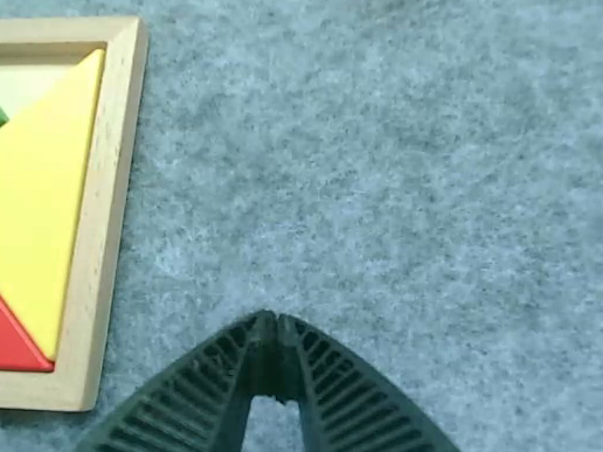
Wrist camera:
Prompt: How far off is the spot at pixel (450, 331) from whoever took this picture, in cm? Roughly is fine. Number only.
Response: 14

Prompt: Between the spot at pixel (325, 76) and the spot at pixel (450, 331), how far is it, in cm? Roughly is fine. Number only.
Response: 8

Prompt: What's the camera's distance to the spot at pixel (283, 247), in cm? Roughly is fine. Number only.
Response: 15

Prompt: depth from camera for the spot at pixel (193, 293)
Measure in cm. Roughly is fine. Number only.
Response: 15

